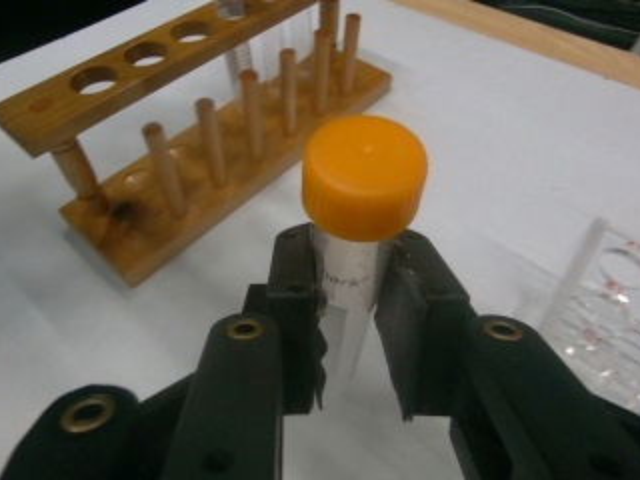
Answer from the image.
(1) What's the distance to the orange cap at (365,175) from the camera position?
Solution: Close to 5.6 centimeters.
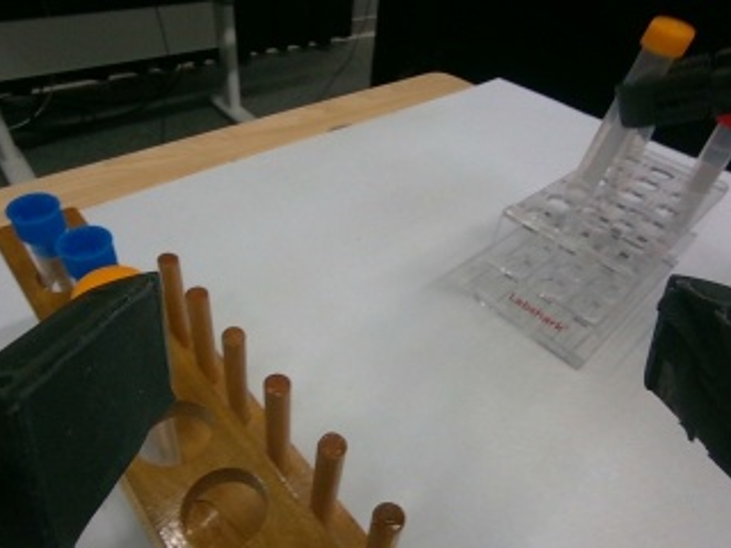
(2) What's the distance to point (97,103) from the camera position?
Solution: Close to 184.4 centimeters.
